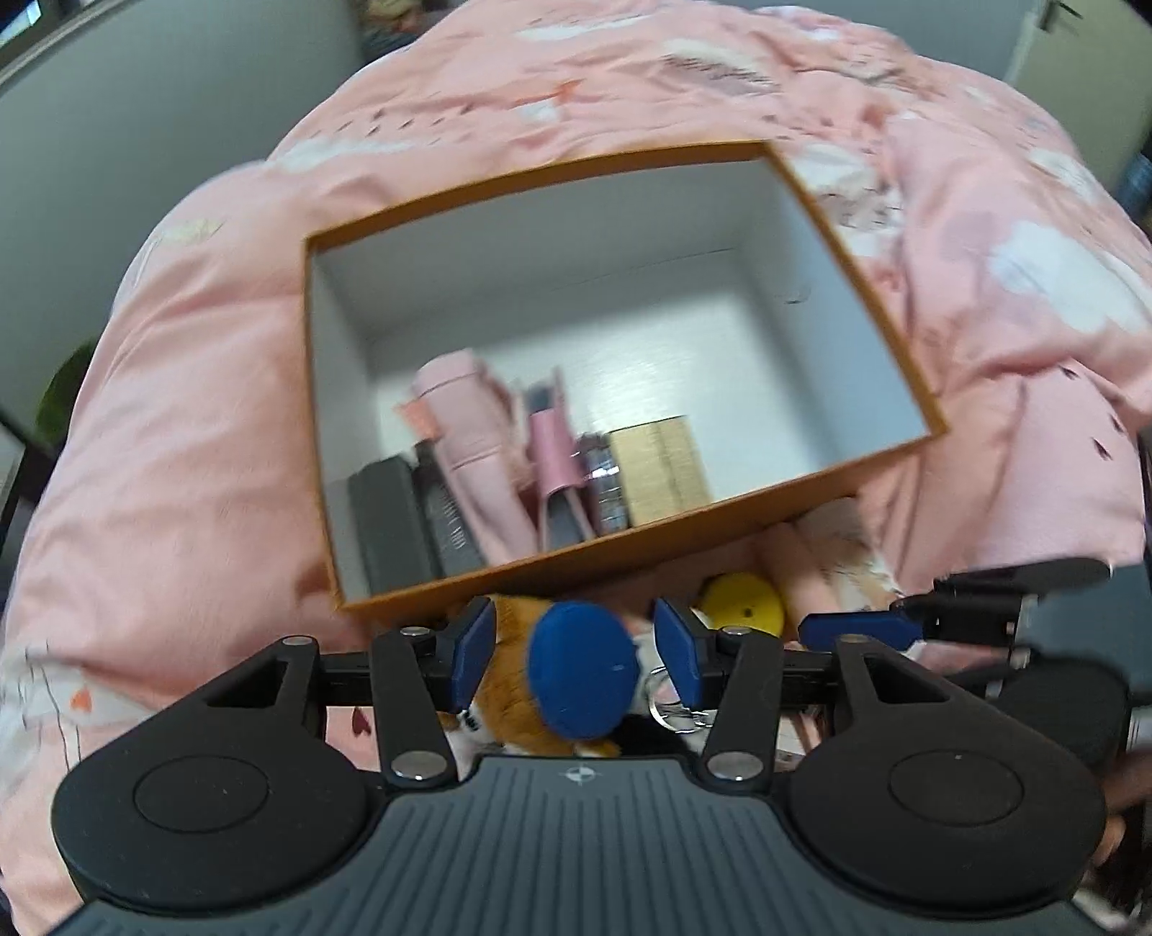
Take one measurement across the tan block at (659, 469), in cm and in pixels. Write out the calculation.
Physical size ≈ 4.4 cm
Edges: (620, 480), (700, 458)
Size in pixels = √((700 - 620)² + (480 - 458)²) = 83 px
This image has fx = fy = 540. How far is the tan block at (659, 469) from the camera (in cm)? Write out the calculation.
Depth = focal length × physical size / size in pixels = 540 × 4.4 / 83 = 28.6 cm
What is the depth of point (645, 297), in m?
0.383
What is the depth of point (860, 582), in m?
0.287
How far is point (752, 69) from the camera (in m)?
0.566
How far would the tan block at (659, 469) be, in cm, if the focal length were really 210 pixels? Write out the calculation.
Depth = focal length × physical size / size in pixels = 210 × 4.4 / 83 = 11.1 cm
